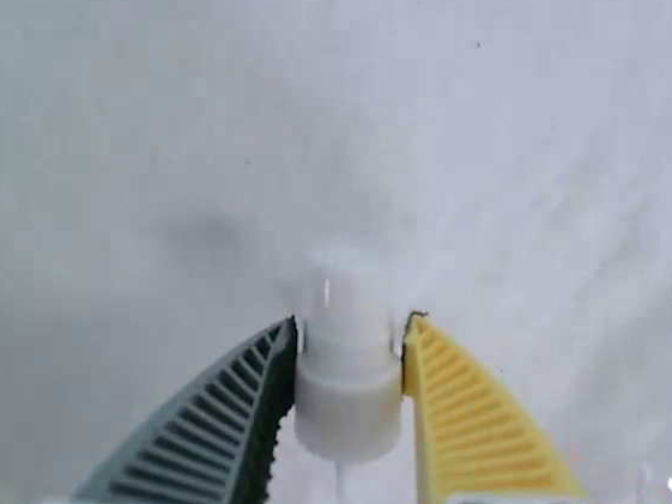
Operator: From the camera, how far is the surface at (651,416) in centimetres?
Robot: About 15.1 centimeters from the camera.
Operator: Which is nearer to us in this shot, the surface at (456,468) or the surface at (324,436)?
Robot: Pretty sure it's the surface at (456,468).
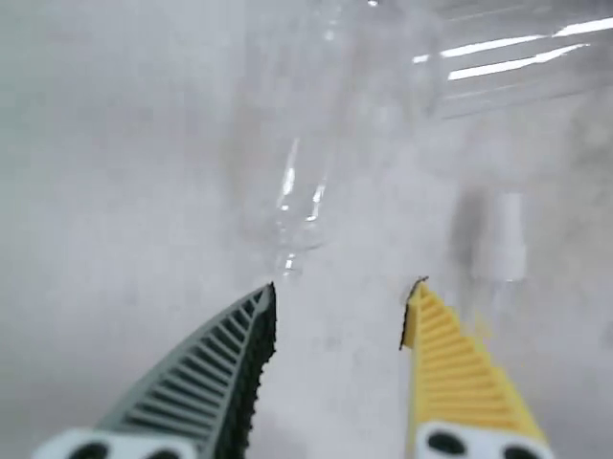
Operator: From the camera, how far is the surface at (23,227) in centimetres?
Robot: About 21.0 centimeters from the camera.
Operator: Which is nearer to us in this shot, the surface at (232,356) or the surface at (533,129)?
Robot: Pretty sure it's the surface at (232,356).
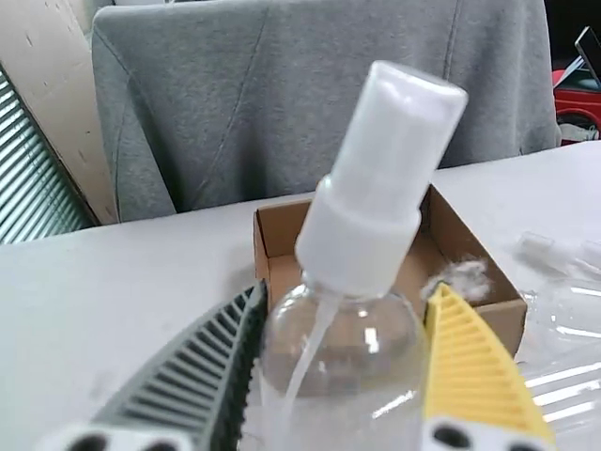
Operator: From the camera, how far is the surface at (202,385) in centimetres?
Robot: About 9.2 centimeters from the camera.
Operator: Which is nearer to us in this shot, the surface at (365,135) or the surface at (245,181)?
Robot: Pretty sure it's the surface at (365,135).
